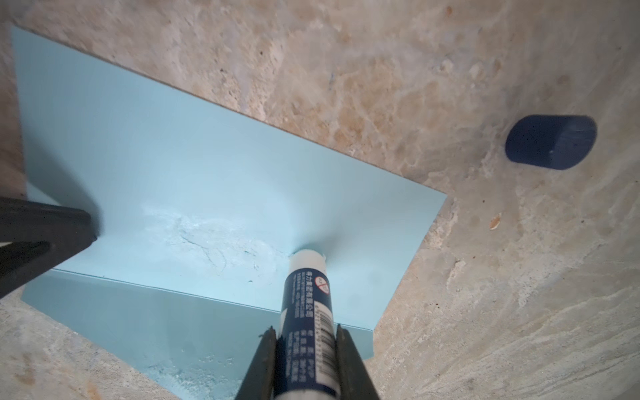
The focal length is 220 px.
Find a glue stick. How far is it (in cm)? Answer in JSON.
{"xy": [305, 379], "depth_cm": 6.7}
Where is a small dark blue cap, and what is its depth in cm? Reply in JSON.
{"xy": [552, 142], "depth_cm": 11.4}
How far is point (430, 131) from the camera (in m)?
0.126
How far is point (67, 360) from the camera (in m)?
0.155
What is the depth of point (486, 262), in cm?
16.7
